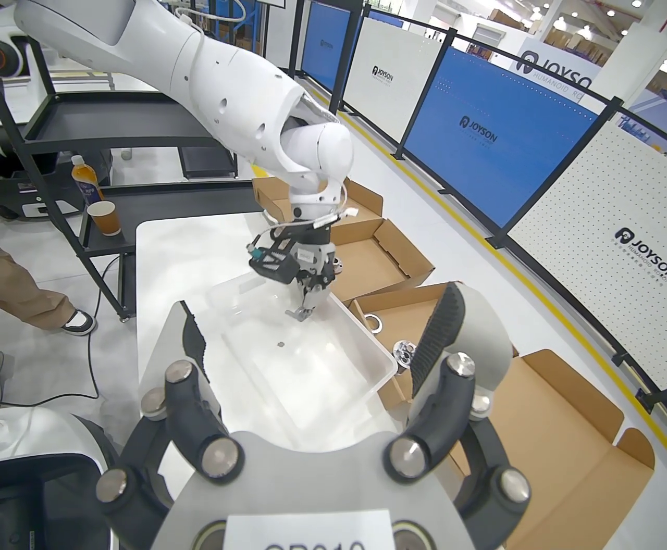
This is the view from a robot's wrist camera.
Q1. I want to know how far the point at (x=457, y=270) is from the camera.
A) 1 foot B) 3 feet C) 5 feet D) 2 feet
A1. C

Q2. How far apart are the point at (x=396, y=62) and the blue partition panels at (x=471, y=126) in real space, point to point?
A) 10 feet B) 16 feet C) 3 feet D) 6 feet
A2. C

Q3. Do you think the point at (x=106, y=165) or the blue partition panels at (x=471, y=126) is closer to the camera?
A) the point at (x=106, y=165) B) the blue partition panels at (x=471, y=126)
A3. A

